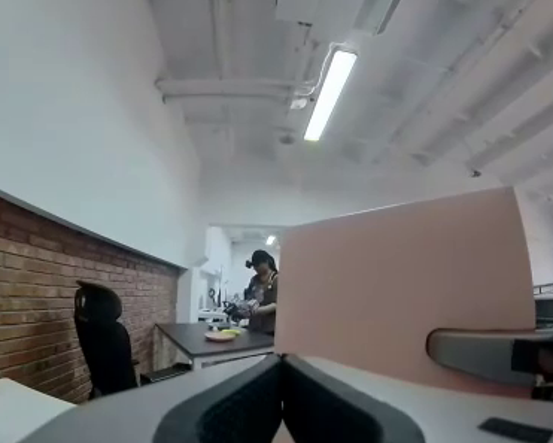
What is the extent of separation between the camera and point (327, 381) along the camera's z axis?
0.075 m

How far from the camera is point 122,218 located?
1.341 meters

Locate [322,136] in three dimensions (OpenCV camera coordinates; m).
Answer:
(0.655, -1.224, 3.127)

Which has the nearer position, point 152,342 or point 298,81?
point 298,81

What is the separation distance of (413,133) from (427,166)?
3.928ft

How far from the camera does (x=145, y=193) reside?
5.469ft

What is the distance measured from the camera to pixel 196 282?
3.003m

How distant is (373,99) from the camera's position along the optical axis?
2450 millimetres

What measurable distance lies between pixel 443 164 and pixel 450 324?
16.054 feet

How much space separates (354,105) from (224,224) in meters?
2.365

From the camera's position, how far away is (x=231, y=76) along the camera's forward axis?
211.3 cm

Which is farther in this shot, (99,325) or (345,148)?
(345,148)

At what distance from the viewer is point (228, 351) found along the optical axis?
1.338 m

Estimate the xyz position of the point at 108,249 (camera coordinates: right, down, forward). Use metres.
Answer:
(-1.156, 0.171, 1.326)

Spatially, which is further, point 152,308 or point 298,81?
point 152,308

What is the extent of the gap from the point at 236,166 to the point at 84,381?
3.229 m

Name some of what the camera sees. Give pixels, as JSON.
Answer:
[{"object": "folder", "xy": [406, 287]}]

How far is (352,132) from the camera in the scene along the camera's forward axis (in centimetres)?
306.4
